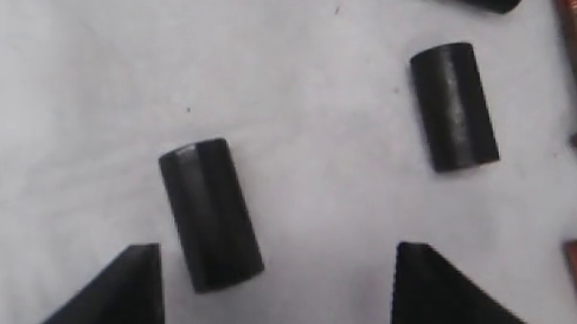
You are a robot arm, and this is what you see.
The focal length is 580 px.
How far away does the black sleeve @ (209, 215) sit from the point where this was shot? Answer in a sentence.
The black sleeve @ (209, 215) appears at a camera distance of 13.2 centimeters.
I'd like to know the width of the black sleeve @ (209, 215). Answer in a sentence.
The black sleeve @ (209, 215) is roughly 1.8 centimeters across.
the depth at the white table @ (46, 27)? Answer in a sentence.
Seen from the camera, the white table @ (46, 27) lies at a depth of 14.2 centimeters.
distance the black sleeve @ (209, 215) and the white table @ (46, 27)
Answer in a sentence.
From the black sleeve @ (209, 215) to the white table @ (46, 27) it is 6.1 centimeters.
